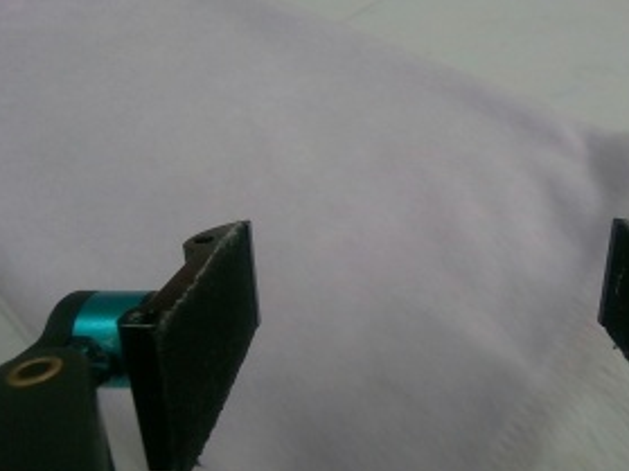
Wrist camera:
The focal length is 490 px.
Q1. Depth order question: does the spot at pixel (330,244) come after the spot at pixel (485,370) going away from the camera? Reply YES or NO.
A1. YES

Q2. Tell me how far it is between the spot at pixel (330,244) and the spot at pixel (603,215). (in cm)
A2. ~10.0 centimetres

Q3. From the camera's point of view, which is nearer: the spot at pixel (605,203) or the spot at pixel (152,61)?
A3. the spot at pixel (605,203)

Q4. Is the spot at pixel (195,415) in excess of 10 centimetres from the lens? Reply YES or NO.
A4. NO

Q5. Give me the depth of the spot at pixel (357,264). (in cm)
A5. ~16.8 centimetres

